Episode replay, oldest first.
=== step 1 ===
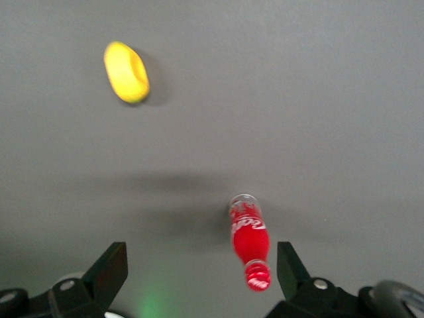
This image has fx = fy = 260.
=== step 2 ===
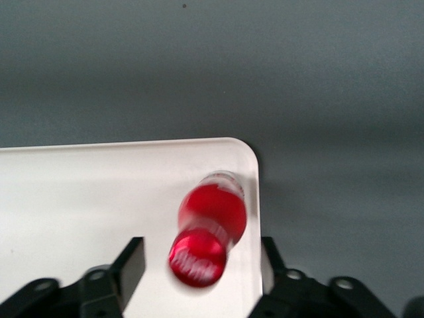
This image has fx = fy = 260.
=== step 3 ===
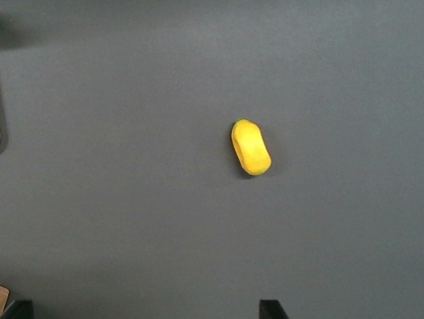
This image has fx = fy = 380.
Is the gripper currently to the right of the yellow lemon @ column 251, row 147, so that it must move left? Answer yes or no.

no

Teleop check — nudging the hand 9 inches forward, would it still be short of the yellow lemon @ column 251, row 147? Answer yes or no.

yes

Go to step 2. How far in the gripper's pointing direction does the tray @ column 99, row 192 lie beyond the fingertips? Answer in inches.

About 5.7 inches along the axis.

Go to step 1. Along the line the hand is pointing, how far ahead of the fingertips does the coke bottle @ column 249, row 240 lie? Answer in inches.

6.0 inches more.

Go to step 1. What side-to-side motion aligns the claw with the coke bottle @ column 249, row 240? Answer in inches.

2.1 inches right, more or less.

